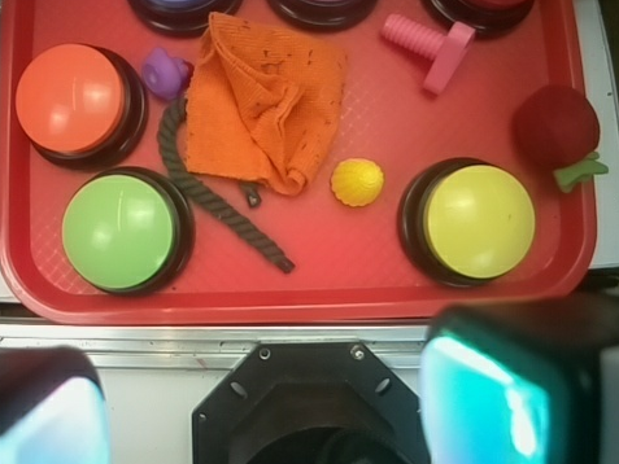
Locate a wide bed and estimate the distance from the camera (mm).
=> I don't see the wide bed anywhere in the frame.
